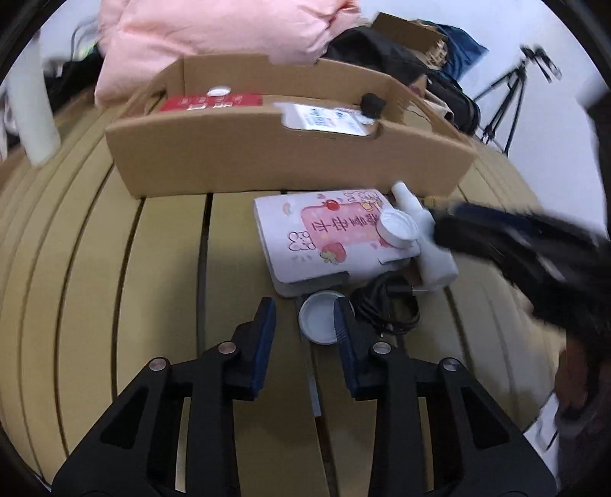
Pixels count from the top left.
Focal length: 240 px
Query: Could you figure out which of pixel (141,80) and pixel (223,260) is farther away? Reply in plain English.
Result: My answer is pixel (141,80).
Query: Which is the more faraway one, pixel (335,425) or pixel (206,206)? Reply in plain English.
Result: Pixel (206,206) sits farther back.
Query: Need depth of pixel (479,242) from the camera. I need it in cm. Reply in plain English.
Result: It's about 8.1 cm away.
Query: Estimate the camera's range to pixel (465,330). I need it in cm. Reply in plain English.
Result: It's roughly 14.1 cm from the lens.
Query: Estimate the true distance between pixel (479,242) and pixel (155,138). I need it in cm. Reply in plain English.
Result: I get 18.3 cm.
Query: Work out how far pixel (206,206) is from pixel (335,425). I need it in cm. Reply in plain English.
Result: I get 16.5 cm.
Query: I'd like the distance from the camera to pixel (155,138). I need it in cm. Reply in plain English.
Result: The depth is 11.5 cm.
